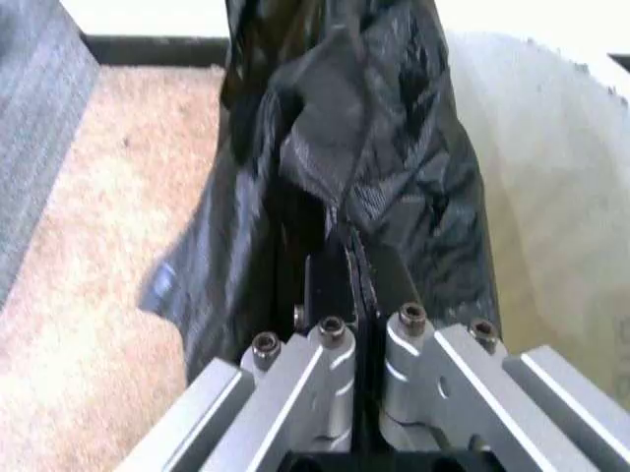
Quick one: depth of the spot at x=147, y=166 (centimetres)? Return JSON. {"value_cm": 57.0}
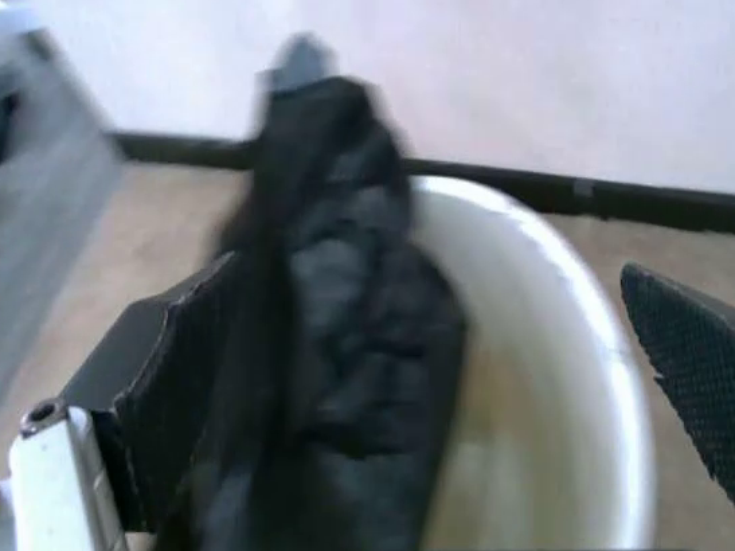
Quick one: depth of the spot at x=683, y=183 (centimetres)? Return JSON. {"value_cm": 51.0}
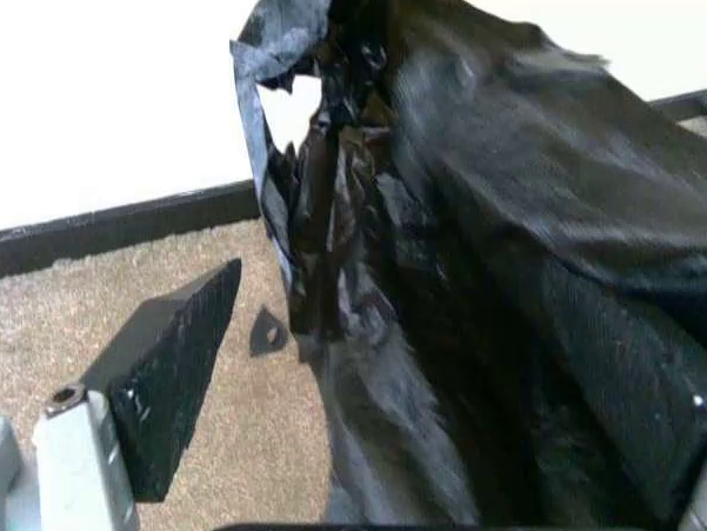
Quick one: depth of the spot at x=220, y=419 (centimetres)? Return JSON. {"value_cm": 41.9}
